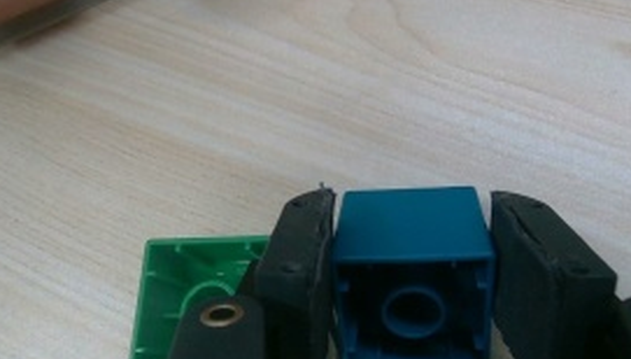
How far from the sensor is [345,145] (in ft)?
0.468

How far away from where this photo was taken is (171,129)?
158mm

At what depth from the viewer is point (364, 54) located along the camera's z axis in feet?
0.500

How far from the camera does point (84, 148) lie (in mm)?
163

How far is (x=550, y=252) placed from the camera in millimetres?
71

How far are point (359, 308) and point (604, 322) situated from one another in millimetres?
41

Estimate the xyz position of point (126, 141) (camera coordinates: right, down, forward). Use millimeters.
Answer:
(-56, -11, 160)

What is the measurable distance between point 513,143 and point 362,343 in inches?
2.80

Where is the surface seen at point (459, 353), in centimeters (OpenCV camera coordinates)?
(2.7, 3.2, 9.0)

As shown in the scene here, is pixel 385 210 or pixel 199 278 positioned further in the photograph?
pixel 199 278

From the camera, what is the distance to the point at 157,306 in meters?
0.114

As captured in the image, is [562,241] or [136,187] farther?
[136,187]

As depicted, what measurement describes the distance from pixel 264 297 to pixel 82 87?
129 millimetres

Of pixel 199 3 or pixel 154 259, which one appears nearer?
pixel 154 259

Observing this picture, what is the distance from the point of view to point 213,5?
0.567 ft

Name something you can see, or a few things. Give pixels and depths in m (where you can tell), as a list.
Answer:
- green brick [185,292]
- blue brick [413,269]: 0.088 m

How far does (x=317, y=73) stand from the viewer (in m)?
0.154

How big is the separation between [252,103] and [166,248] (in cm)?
5.5
